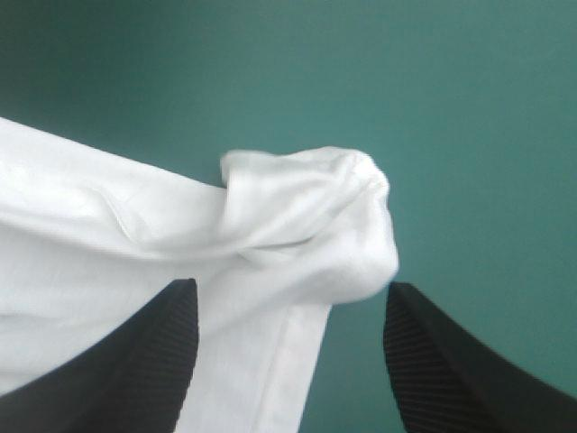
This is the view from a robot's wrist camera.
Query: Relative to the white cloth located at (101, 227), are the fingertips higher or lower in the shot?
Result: lower
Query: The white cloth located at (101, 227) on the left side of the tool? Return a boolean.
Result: true
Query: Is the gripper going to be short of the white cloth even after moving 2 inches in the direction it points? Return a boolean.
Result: true
